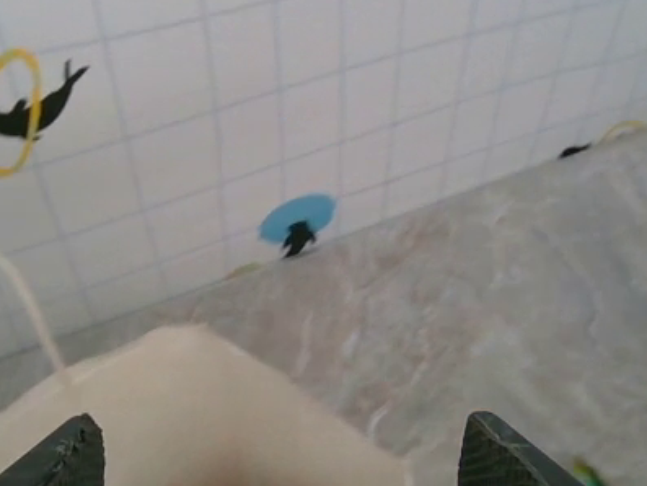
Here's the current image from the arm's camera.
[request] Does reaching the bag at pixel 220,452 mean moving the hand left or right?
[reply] left
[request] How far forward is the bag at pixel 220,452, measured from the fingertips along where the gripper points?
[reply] 7.7 inches
